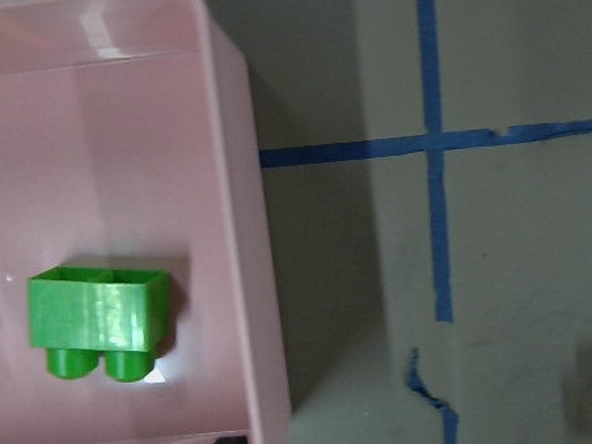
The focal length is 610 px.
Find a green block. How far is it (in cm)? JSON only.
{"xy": [88, 312], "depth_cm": 32.6}
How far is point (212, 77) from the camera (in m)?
0.242
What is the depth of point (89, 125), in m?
0.339
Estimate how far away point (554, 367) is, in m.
0.361
